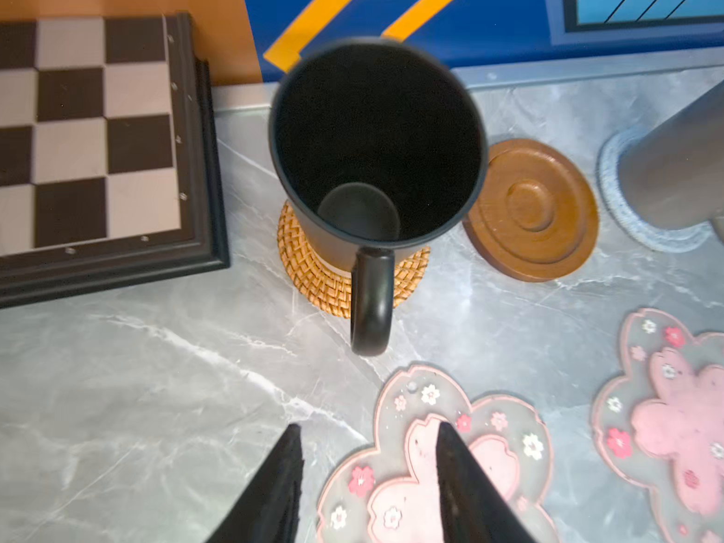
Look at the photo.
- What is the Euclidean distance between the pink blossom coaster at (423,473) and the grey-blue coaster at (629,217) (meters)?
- 0.246 meters.
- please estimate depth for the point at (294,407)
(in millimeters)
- 197 millimeters.
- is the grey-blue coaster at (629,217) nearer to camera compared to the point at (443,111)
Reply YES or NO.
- NO.
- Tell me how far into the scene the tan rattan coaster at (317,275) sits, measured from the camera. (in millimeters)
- 211 millimeters.
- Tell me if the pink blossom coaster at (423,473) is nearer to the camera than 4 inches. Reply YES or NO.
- NO.
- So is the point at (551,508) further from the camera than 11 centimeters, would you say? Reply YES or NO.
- YES.
